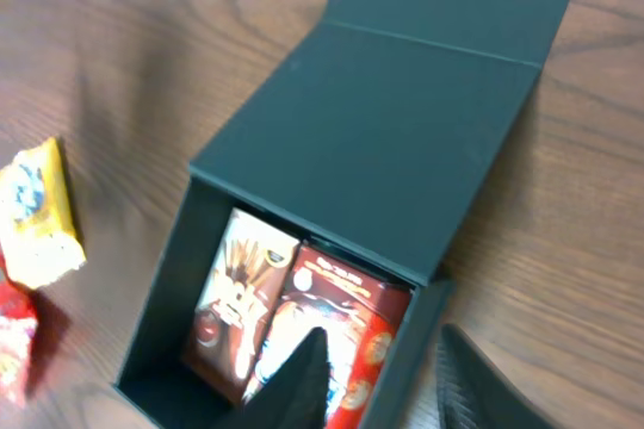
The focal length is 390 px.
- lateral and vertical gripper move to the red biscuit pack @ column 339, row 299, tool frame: left 2.3 cm and down 7.2 cm
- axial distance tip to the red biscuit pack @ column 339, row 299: 11.6 cm
